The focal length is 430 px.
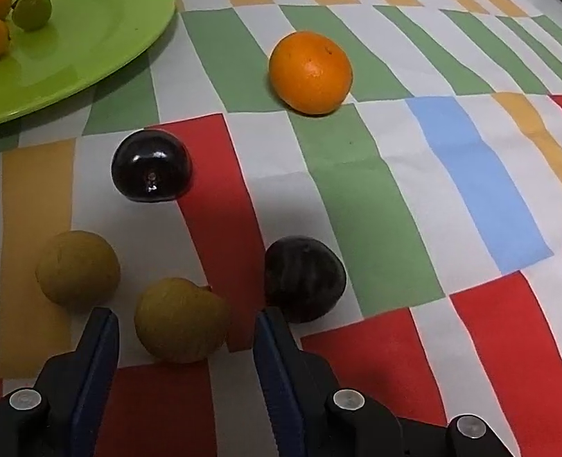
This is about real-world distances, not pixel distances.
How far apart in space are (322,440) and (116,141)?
0.503ft

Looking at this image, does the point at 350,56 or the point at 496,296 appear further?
the point at 350,56

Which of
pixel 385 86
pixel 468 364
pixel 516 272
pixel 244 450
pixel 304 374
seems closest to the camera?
pixel 304 374

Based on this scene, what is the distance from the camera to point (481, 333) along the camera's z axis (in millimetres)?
146

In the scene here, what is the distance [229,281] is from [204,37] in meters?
0.161

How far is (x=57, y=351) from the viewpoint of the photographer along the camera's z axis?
0.396ft

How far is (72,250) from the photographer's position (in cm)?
11.9

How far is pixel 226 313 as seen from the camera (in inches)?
4.86

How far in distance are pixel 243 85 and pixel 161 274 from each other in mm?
113

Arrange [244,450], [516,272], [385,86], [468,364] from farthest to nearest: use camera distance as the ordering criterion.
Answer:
1. [385,86]
2. [516,272]
3. [468,364]
4. [244,450]

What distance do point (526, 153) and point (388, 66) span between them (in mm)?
97

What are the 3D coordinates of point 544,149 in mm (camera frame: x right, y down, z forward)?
(161, -43, 217)

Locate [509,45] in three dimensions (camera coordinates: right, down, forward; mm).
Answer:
(199, -143, 295)

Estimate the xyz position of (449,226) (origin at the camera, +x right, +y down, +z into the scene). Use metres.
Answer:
(0.073, 0.000, 0.173)

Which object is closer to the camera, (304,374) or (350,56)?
(304,374)

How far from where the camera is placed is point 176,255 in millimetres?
148

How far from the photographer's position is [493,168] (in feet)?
0.653

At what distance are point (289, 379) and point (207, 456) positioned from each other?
47mm

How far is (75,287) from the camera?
4.62 inches

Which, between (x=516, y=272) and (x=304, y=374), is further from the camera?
(x=516, y=272)

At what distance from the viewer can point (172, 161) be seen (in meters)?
0.148

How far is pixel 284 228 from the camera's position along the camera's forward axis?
0.529 ft

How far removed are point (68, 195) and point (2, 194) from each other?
32mm
